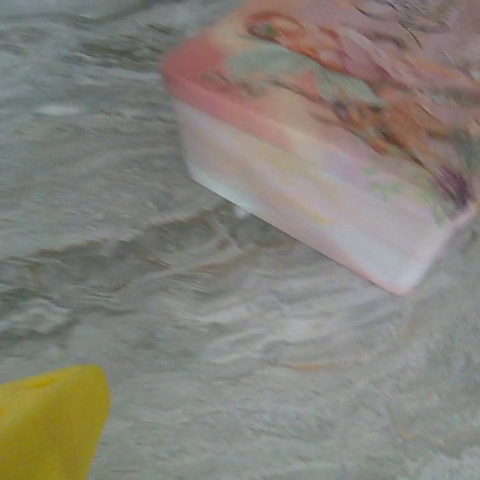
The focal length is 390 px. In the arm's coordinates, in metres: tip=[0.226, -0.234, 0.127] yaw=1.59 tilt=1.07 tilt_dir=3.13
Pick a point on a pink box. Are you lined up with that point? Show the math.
Pink box: pixel (348, 120)
Where the gripper would land if lowered vertically: (282, 454)
Error right in the picture ≈ 0.025 m
Error up in the picture ≈ 0.129 m
Picture right, in the arm's axes = (cos(yaw), sin(yaw)) = (cos(1.59), sin(1.59)) = (-0.019, 1.000)
Picture up, in the arm's axes = (-sin(yaw), cos(yaw)) = (-1.000, -0.019)
Move = error right × picture right + error up × picture up = 0.025 × (-0.019, 1.000) + 0.129 × (-1.000, -0.019) = (-0.129, 0.023) m
Target = tip + move = (0.226, -0.234) + (-0.129, 0.023) = (0.097, -0.211) m
Distance to move = √((-0.129)² + 0.023²) = 0.131 m
Lined up (within 0.02 m)? 0.131 ≥ 0.02, so no
